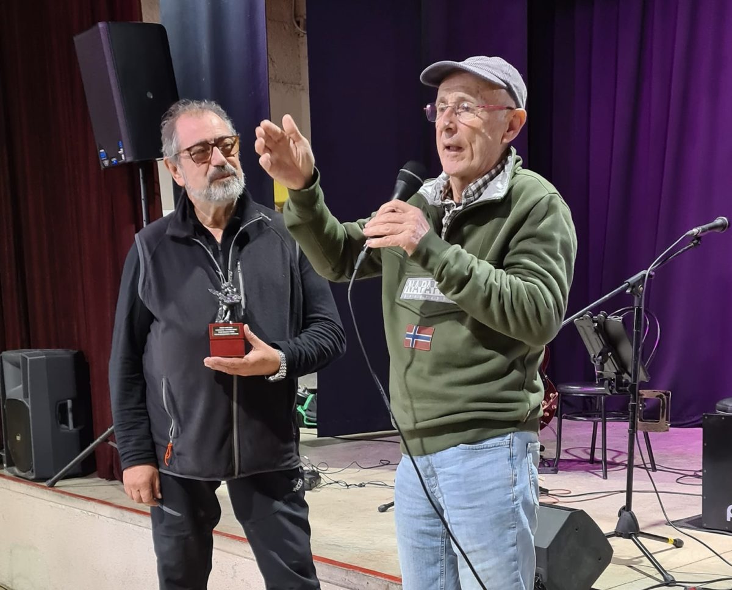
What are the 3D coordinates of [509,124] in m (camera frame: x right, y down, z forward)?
(0.25, -0.29, 1.45)

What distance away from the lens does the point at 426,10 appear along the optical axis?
17.8 ft

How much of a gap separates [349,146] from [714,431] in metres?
2.99

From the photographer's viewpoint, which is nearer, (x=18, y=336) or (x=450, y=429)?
(x=450, y=429)

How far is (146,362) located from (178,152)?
0.53 metres

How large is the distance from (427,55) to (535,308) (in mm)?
4486

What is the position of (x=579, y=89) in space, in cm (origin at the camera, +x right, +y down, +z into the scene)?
(160, -154, 627)

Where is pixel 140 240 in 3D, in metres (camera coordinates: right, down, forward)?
(-0.56, -0.13, 2.06)

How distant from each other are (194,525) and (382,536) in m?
1.36

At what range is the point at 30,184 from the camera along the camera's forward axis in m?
4.68

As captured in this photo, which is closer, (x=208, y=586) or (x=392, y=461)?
(x=208, y=586)

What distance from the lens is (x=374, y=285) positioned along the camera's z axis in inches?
220

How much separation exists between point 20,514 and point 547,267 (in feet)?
12.4

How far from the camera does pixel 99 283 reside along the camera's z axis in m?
4.35

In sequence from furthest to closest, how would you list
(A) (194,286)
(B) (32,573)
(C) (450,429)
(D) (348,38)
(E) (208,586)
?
(D) (348,38) > (B) (32,573) > (E) (208,586) > (A) (194,286) > (C) (450,429)

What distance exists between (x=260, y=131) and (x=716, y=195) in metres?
4.80

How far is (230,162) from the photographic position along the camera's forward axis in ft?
6.83

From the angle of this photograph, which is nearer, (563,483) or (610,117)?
(563,483)

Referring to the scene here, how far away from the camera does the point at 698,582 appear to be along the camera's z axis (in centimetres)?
268

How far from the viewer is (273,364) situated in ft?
6.41

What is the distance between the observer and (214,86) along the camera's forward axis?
11.7ft

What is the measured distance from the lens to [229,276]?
2.04 metres

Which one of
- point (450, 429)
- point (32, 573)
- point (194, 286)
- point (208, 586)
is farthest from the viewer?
point (32, 573)
